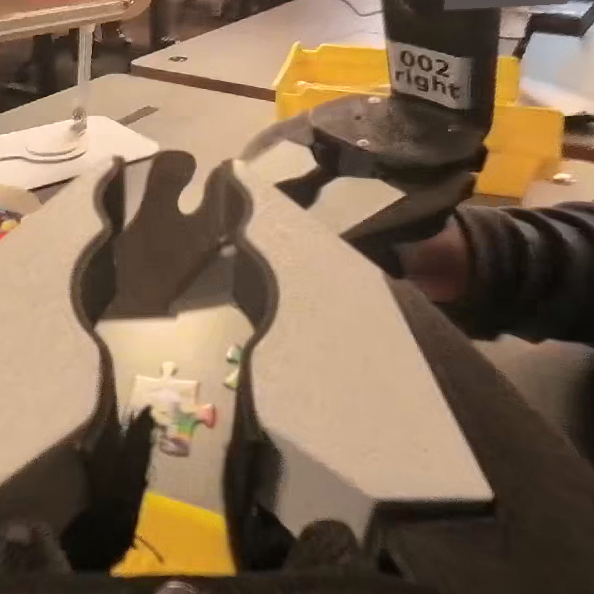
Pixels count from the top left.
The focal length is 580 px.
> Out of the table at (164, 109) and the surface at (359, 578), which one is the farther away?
table at (164, 109)
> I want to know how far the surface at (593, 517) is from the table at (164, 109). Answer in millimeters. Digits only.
826
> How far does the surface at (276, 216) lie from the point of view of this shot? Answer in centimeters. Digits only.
11.1
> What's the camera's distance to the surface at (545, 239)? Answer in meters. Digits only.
0.373
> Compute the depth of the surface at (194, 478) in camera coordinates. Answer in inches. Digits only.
13.1
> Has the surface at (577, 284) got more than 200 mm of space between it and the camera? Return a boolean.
true
